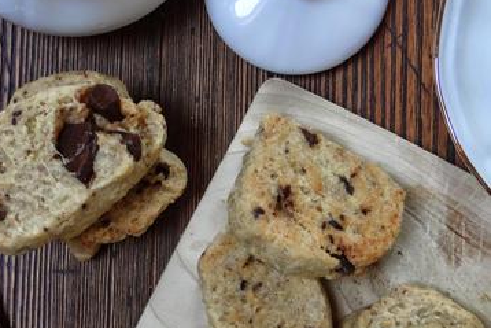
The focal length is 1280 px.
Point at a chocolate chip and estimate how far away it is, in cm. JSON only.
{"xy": [78, 150], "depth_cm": 37.8}
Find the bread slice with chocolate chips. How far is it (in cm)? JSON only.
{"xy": [58, 164], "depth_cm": 38.0}
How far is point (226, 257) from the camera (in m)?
0.397
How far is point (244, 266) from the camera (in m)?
0.397
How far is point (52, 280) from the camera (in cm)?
41.7
